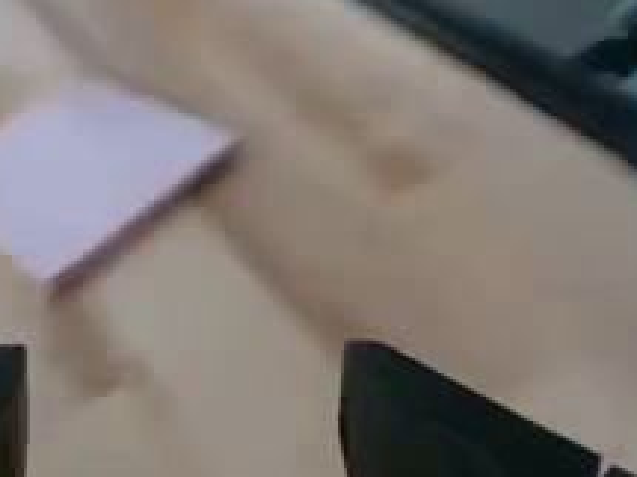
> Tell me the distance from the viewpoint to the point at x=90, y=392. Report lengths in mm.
248 mm.
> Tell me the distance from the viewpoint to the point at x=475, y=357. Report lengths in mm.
238 mm.
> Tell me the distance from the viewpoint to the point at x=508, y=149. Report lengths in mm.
290 mm.
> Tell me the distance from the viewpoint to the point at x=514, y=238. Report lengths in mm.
264 mm.
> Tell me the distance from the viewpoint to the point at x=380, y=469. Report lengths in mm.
98 mm.
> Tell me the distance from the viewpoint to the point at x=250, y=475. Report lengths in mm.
223 mm.
